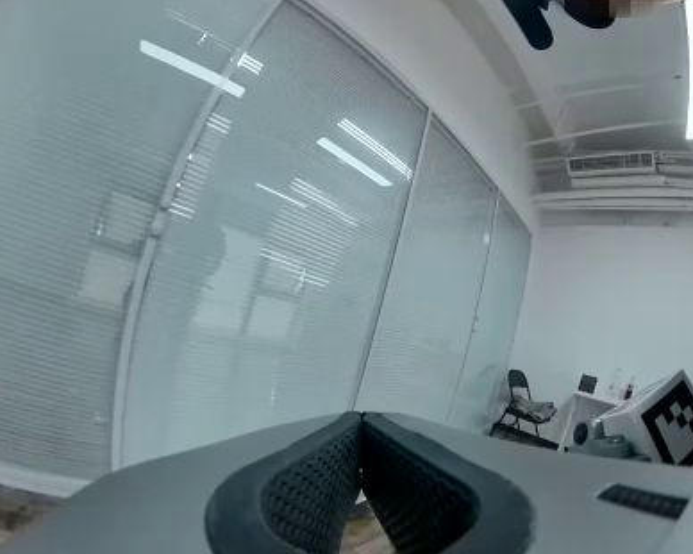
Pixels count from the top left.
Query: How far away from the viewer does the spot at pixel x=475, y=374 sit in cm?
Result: approx. 221 cm
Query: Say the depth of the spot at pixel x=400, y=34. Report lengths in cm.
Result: approx. 138 cm
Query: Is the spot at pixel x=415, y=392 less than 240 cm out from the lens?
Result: yes
